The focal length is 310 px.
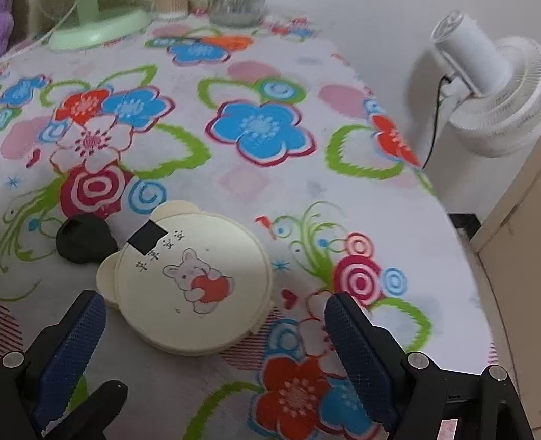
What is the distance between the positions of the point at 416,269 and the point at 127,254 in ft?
0.512

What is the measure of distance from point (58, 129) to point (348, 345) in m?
0.262

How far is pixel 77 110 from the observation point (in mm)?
230

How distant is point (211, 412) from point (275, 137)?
182mm

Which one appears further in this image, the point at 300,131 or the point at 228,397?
the point at 300,131

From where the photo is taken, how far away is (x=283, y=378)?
0.406ft

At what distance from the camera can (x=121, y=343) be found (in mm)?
122

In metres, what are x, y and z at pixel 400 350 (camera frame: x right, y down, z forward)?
(0.040, 0.038, 0.081)

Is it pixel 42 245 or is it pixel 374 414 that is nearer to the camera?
pixel 374 414

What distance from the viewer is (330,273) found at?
0.521 feet

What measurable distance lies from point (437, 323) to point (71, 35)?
1.733 feet

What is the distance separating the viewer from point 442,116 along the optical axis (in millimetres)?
539

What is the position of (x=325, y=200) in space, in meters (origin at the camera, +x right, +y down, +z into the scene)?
(0.034, -0.012, 0.190)

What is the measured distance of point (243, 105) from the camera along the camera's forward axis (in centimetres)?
24.9

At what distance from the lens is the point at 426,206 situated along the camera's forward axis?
199 millimetres

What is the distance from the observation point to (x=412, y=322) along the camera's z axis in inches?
5.74

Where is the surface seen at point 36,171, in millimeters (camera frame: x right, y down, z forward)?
(-167, -35, 179)

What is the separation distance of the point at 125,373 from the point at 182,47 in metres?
0.354

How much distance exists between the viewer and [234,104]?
9.81 inches

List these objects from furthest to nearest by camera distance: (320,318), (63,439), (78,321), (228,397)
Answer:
(320,318) → (228,397) → (78,321) → (63,439)

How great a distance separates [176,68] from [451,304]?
12.43 inches

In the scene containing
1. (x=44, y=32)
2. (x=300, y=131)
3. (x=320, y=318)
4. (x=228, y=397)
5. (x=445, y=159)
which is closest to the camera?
(x=228, y=397)

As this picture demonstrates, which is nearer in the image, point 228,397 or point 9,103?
point 228,397
